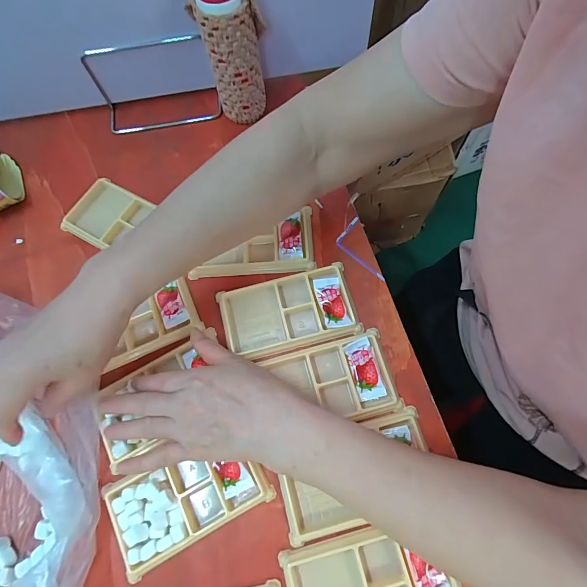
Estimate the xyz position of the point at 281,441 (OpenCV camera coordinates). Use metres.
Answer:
(-0.009, 0.112, 0.270)

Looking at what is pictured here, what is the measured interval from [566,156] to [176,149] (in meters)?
0.408

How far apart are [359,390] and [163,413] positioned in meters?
0.177

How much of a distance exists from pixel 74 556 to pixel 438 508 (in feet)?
0.974

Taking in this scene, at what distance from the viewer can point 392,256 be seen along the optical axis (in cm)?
114.1

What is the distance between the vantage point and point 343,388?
344mm

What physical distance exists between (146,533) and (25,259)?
1.074 ft

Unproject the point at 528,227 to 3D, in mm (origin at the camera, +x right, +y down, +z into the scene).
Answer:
(151, -42, 230)

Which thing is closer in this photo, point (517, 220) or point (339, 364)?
point (517, 220)

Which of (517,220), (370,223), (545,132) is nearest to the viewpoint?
(545,132)

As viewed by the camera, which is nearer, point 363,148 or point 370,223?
point 363,148

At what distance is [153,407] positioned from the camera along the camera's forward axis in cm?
31.1

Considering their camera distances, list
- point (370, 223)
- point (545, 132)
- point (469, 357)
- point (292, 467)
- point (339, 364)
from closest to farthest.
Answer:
1. point (545, 132)
2. point (292, 467)
3. point (339, 364)
4. point (469, 357)
5. point (370, 223)

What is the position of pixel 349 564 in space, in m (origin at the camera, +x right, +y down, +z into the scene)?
(0.046, 0.222, 0.291)

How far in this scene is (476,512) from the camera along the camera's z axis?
0.217 meters

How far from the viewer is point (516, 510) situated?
8.55 inches

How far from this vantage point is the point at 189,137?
46.0 cm

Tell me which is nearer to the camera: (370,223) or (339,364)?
(339,364)

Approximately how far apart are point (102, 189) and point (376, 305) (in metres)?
0.356

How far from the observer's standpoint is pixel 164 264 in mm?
280

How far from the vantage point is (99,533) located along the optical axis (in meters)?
0.321

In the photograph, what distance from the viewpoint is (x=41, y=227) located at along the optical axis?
1.404 ft

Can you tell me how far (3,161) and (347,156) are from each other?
45.0 cm
